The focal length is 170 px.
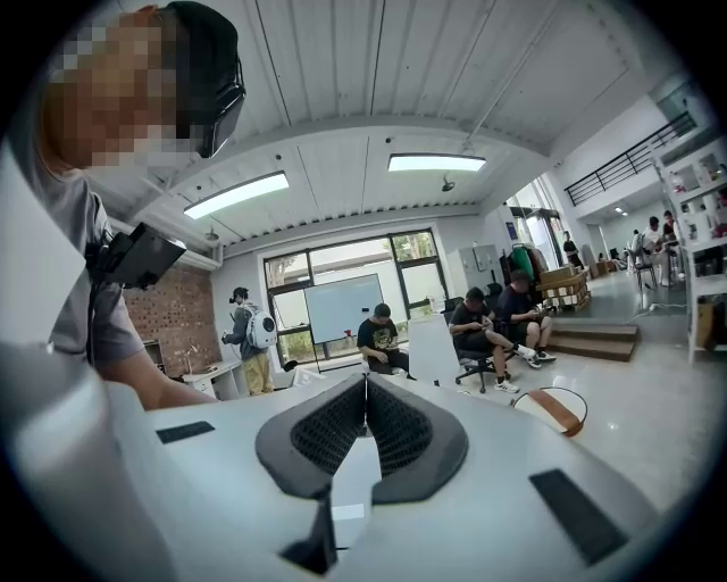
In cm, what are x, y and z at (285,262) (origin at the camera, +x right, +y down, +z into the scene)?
(-152.3, -57.5, 329.5)

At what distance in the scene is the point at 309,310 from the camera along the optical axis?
8.613ft

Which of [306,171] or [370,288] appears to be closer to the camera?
[306,171]

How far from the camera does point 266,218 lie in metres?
2.496

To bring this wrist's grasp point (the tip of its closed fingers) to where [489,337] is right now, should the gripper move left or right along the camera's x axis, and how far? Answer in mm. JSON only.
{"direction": "right", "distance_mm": 1369}

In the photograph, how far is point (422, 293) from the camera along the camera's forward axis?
3.380 m

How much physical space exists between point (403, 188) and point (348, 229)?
1.255m

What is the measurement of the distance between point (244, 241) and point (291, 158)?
7.015 feet

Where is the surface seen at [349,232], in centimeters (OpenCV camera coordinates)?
(-22.5, -110.8, 318.9)

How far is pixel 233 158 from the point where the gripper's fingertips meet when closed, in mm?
1957

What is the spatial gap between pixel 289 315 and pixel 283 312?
0.135 m

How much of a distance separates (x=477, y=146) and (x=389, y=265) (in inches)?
96.38

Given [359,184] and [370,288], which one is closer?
[359,184]

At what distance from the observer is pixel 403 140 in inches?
59.51

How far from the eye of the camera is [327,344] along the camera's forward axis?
310.2cm

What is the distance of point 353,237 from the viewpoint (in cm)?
330.6

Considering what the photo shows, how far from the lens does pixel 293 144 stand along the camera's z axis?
3.888 feet

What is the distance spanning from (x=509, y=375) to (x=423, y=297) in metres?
2.093

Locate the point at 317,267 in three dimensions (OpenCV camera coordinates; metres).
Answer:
(-0.857, -0.447, 3.311)

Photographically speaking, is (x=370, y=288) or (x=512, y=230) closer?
(x=370, y=288)

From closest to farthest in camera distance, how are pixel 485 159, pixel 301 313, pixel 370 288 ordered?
pixel 485 159 < pixel 370 288 < pixel 301 313

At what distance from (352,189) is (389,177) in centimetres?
54.3

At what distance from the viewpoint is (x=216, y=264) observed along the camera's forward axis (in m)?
2.680

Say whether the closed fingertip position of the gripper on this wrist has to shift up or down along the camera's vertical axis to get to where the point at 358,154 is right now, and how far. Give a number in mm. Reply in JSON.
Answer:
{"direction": "up", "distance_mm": 1598}

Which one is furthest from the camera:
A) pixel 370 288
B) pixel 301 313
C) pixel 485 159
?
pixel 301 313

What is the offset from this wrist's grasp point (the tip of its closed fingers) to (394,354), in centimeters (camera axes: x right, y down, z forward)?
(40.0, 69.2, 181.9)

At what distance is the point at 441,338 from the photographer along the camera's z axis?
0.475 meters
